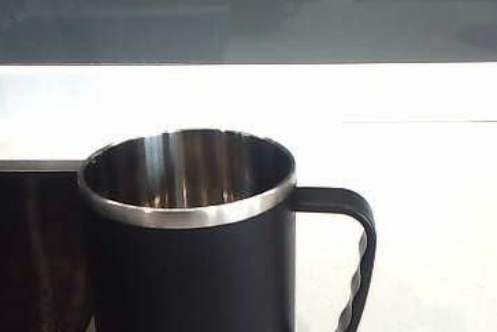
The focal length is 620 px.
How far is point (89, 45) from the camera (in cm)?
62.2
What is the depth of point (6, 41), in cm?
62.1
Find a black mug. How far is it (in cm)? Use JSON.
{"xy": [186, 190], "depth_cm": 27.5}
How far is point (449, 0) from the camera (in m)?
0.601
